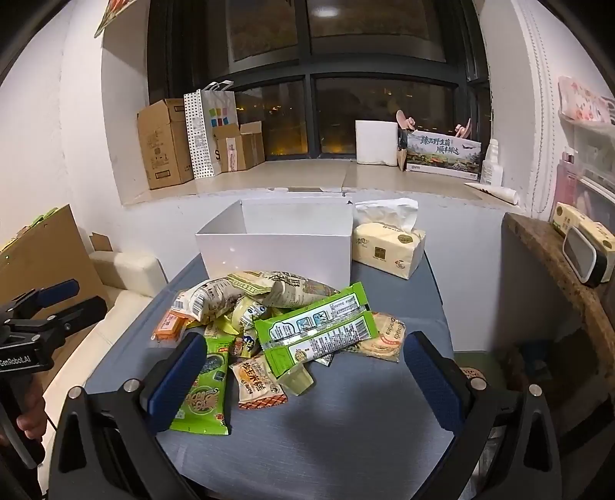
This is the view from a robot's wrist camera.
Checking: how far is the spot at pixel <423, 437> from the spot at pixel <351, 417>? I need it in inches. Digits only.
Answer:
3.8
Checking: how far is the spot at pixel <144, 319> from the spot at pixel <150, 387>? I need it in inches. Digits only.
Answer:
17.4
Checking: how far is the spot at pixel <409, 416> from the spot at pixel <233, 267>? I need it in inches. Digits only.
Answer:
15.9
